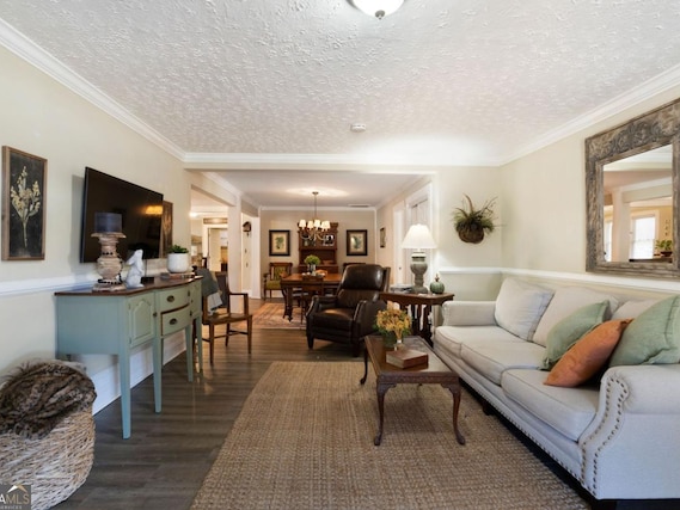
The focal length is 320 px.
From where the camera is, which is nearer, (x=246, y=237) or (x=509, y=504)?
(x=509, y=504)

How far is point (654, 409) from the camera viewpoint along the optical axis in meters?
1.38

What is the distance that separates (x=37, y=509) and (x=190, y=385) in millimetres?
1420

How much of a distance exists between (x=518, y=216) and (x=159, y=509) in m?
4.18

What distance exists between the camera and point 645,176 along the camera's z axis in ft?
7.83

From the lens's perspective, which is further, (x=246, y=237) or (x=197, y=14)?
(x=246, y=237)

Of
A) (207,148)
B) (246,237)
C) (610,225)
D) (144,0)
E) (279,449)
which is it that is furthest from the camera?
(246,237)

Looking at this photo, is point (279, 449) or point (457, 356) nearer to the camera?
point (279, 449)

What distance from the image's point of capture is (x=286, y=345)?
415cm

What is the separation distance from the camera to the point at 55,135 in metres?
2.08

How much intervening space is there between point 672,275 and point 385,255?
18.1 ft

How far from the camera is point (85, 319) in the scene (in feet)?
6.85

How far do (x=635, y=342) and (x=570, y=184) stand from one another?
2.00 meters

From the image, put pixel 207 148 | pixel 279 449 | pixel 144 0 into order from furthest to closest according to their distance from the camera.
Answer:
pixel 207 148 → pixel 279 449 → pixel 144 0

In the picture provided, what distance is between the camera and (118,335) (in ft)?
6.68

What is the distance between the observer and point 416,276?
3990 mm

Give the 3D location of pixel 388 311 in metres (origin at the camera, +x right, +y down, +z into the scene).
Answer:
(0.37, 0.42, 2.41)

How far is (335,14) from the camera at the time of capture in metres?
1.63

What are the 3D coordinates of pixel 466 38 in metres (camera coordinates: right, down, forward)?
(0.72, -1.22, 1.82)

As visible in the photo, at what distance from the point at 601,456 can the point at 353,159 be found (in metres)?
3.44

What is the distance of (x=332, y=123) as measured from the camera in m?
3.00

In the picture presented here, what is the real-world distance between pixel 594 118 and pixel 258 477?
12.2ft

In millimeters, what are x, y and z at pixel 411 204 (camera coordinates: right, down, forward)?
(1240, -871, 5563)
